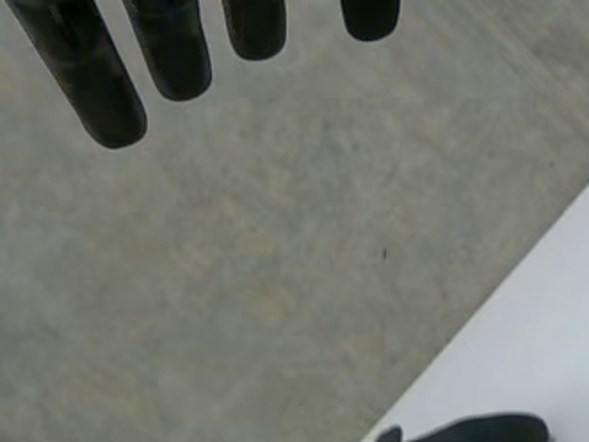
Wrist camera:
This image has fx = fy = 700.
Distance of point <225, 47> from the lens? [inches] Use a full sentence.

From the lens, point <225, 47> is about 24.0in away.

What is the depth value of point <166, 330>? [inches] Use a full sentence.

From where the picture was taken, point <166, 330> is about 24.9in away.

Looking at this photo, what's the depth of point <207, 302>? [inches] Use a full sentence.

Along the camera's viewing axis, point <207, 302> is 24.8in out.

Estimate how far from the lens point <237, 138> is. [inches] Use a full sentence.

Along the camera's viewing axis, point <237, 138> is 24.3in out.

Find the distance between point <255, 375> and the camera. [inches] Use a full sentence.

The camera sees point <255, 375> at a depth of 25.0in.

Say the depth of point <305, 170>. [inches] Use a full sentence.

The camera sees point <305, 170> at a depth of 24.4in.

